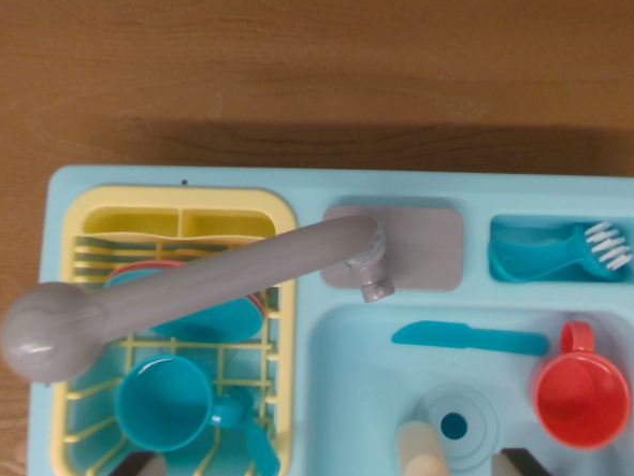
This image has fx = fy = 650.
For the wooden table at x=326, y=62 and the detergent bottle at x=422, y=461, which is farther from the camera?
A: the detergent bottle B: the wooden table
B
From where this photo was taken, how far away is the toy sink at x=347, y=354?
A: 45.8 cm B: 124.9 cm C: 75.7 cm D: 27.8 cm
A
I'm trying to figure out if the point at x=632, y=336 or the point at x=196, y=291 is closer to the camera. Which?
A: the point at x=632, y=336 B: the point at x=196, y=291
B
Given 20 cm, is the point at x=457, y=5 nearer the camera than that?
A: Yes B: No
B
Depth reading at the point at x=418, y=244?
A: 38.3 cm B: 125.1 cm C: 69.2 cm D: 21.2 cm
A
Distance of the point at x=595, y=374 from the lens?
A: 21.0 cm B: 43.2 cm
B
